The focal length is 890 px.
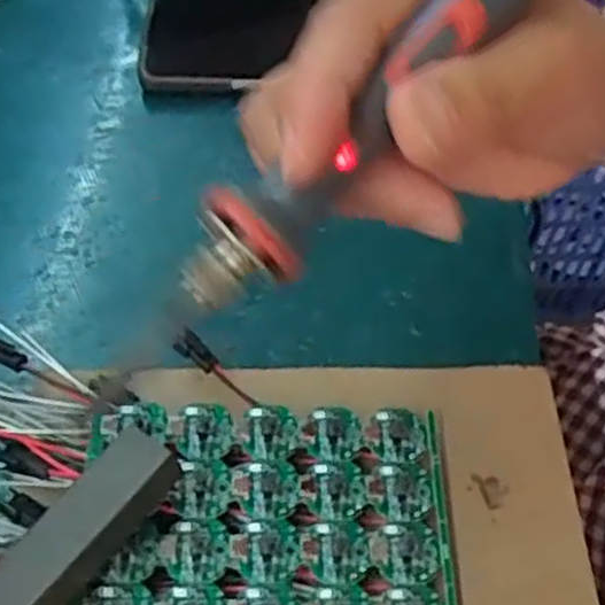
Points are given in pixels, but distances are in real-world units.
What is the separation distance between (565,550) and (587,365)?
0.203 m

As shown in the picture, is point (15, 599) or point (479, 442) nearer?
point (15, 599)

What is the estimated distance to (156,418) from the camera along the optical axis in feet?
1.000

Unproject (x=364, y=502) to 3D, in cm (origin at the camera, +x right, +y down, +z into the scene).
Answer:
(2.1, 6.7, 29.1)

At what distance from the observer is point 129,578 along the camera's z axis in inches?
10.61

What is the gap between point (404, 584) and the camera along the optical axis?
0.273m

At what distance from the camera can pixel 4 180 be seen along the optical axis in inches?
16.06

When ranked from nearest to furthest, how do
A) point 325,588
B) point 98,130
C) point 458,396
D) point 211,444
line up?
point 325,588 < point 211,444 < point 458,396 < point 98,130

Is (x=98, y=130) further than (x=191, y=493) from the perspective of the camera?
Yes

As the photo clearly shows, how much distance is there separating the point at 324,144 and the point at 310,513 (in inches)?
5.38

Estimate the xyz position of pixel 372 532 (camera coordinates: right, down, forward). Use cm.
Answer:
(2.3, 7.5, 28.4)

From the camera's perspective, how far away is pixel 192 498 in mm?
287

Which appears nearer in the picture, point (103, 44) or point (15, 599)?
point (15, 599)

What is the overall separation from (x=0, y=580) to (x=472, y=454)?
0.538 feet

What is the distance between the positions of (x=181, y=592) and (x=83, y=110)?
0.259 m

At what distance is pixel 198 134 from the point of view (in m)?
0.427

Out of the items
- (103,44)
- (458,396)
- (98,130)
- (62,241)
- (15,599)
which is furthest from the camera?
(103,44)

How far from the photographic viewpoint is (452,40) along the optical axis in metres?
0.213

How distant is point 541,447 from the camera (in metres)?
0.315

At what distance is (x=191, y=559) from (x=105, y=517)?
3.2 cm

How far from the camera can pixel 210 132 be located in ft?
1.392

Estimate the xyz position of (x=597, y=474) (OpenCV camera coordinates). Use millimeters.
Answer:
(143, 83, 423)

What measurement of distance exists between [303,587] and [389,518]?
1.47 inches
